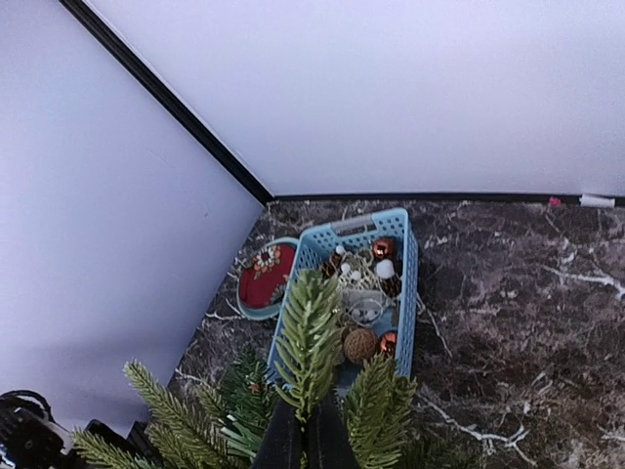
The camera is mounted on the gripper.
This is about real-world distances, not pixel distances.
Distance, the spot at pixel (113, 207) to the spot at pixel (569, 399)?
88.4 centimetres.
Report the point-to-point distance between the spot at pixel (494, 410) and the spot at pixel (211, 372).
55.3 centimetres.
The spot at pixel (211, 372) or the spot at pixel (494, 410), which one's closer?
The spot at pixel (494, 410).
